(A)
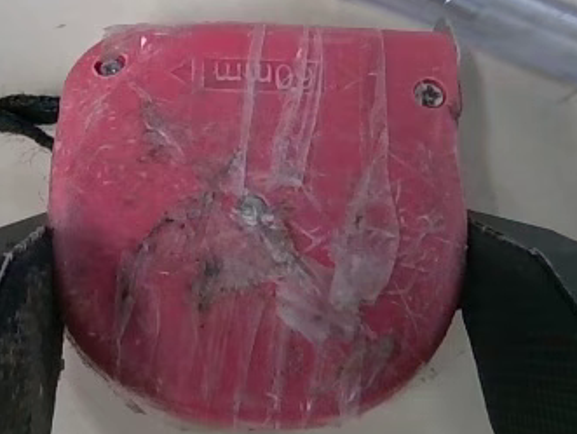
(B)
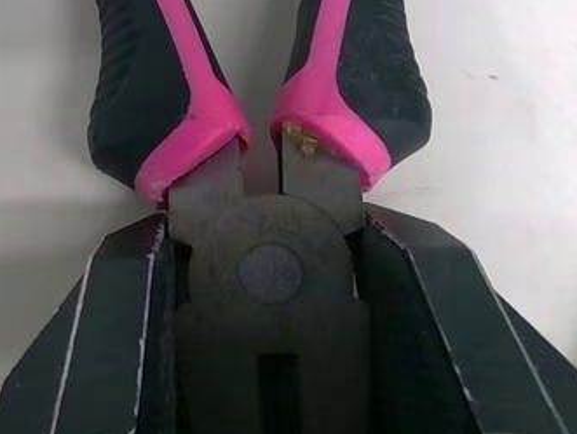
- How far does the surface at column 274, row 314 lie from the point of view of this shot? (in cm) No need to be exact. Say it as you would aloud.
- Eight centimetres.
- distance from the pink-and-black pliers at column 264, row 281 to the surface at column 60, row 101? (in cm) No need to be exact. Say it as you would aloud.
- Six centimetres.
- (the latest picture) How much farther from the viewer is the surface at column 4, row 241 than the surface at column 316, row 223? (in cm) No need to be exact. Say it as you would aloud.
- Two centimetres.
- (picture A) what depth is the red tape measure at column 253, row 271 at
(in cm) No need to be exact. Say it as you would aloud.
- Nine centimetres.
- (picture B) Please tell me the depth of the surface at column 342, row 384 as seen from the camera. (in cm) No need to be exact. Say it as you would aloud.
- Eight centimetres.
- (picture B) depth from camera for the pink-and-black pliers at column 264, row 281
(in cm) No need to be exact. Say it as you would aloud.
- Eight centimetres.
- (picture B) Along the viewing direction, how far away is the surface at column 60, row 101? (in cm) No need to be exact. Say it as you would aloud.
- Twelve centimetres.
